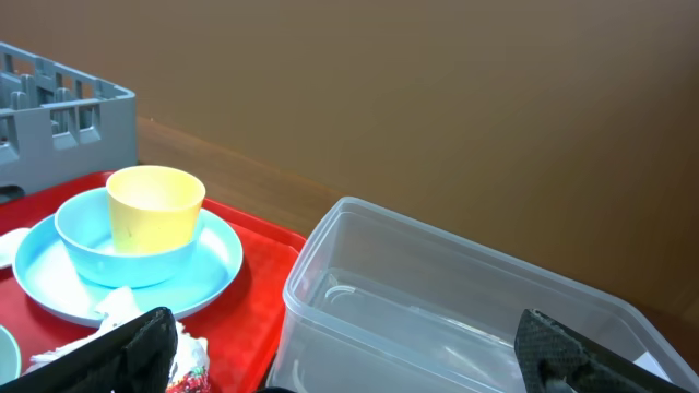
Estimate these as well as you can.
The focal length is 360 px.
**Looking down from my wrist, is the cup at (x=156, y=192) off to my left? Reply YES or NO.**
YES

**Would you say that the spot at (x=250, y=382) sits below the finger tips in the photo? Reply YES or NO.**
YES

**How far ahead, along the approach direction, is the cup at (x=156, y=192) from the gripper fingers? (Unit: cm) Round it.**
21 centimeters

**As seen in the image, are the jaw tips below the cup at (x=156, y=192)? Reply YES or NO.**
YES

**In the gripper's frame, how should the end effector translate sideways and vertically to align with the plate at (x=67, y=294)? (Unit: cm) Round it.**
left 22 centimeters and down 12 centimeters

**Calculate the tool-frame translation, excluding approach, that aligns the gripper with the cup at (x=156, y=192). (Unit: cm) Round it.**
left 17 centimeters and down 6 centimeters

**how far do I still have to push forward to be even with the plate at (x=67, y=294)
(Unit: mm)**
149 millimeters

